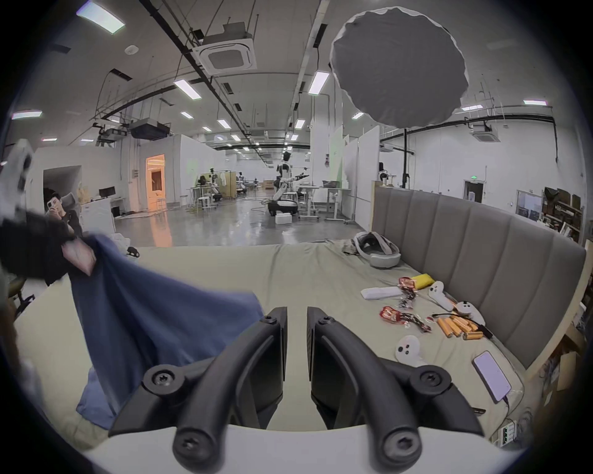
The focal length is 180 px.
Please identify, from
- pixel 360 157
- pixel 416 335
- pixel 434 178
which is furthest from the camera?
pixel 434 178

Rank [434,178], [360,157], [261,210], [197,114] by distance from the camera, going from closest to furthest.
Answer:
1. [360,157]
2. [261,210]
3. [197,114]
4. [434,178]

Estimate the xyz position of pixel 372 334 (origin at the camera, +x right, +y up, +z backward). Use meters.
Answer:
(0.193, -0.250, -0.380)

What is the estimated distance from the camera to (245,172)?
679.6 centimetres

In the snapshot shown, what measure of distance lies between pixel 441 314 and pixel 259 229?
10.087 ft

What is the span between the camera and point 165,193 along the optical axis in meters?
5.55

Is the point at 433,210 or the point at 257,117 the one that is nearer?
the point at 433,210

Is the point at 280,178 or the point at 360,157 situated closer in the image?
the point at 360,157

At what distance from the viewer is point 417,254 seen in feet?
2.15

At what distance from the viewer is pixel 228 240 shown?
264.0 centimetres

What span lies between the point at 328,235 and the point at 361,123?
242.27 inches

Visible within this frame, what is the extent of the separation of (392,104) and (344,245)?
937 mm

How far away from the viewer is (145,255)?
2.512 ft

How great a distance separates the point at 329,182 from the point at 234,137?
5.49 m

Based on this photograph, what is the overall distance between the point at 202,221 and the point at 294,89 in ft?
18.19

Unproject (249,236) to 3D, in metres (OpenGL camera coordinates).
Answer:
(-0.772, 0.021, -2.832)

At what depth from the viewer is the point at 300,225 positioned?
3.40m

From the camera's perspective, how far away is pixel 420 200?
62.9 centimetres

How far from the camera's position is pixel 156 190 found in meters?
5.51

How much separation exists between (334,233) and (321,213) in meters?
1.71

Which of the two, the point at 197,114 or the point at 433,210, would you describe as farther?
the point at 197,114

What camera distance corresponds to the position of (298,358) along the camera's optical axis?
0.33 metres

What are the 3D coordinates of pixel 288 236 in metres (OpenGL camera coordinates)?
(-0.127, 0.021, -2.794)
